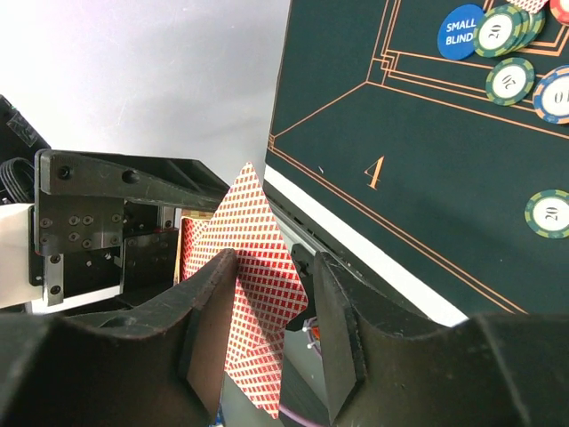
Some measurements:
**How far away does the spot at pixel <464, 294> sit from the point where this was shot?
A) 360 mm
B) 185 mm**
A

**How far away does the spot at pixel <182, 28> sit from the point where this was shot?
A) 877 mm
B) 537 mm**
B

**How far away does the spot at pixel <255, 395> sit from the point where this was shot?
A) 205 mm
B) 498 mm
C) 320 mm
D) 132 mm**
D

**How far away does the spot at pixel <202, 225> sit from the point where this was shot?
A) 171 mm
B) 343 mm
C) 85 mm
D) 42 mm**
A

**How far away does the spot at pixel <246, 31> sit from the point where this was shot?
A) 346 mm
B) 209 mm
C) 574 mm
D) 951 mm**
C

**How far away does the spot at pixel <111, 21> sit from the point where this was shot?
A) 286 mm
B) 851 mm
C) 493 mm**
C

